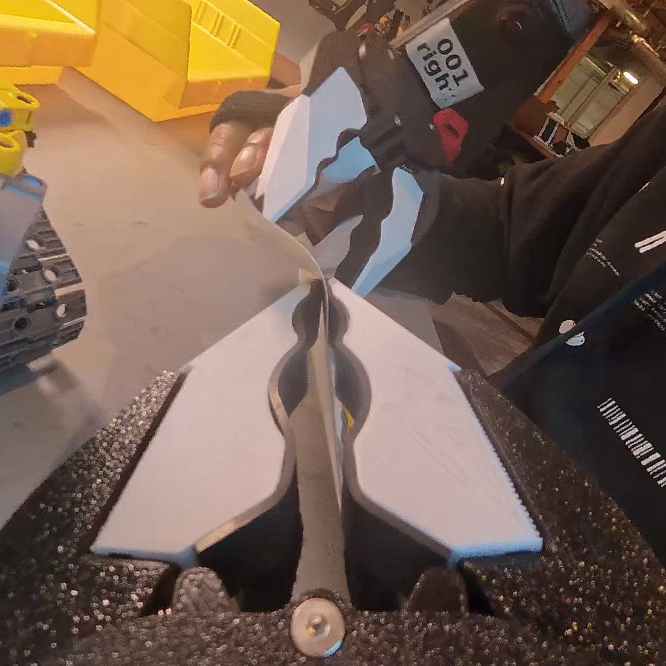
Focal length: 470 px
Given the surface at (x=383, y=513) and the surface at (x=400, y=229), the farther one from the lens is the surface at (x=400, y=229).
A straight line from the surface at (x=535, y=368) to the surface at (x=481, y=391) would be 23.2 centimeters long.
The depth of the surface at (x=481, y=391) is 9.3 centimeters.
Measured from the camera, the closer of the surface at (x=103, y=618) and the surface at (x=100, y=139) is the surface at (x=103, y=618).
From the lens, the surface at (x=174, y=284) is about 27.6 centimeters away.
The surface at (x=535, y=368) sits 30.1 centimeters from the camera.
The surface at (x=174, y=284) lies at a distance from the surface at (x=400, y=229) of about 14.3 centimeters.
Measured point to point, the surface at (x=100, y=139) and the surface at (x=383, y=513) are 37.6 centimeters apart.
